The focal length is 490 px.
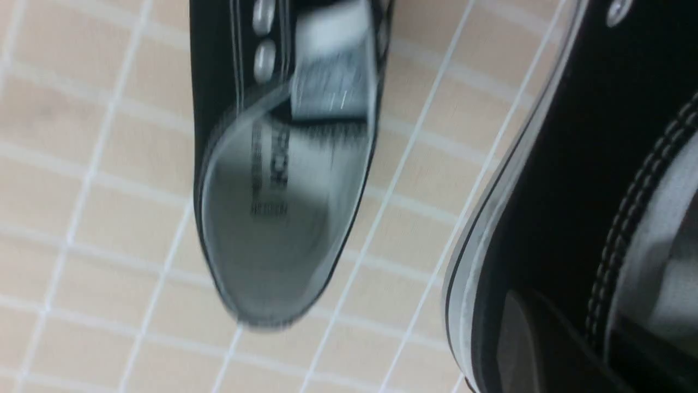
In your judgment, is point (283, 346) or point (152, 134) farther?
point (283, 346)

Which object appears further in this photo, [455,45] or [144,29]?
[455,45]

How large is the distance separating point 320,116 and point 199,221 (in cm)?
6.1

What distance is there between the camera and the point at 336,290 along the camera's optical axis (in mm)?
280

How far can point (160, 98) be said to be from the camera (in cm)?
23.7

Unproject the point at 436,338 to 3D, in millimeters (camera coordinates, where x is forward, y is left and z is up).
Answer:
(302, -52, -83)

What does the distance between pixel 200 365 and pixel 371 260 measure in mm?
111

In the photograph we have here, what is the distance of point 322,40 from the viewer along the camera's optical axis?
0.167 meters

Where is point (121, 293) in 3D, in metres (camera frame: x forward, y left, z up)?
(0.256, 0.119, -0.047)

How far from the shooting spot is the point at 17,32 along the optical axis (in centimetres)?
21.9

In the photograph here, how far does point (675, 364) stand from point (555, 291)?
0.028m

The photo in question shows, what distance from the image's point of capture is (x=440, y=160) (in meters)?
0.273

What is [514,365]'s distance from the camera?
0.338ft

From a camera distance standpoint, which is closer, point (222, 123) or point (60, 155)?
point (222, 123)

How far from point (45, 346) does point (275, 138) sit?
16.2 centimetres

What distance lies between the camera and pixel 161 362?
0.887 feet

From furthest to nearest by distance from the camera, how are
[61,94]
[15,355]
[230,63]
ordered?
[15,355]
[61,94]
[230,63]

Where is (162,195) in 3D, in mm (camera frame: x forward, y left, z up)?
(248, 95, 4)

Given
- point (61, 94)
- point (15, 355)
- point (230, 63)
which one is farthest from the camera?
point (15, 355)

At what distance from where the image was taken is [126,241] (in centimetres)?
25.0

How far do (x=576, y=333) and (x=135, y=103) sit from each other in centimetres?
21.6

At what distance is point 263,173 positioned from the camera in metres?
0.236

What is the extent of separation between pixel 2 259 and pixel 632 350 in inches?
10.55
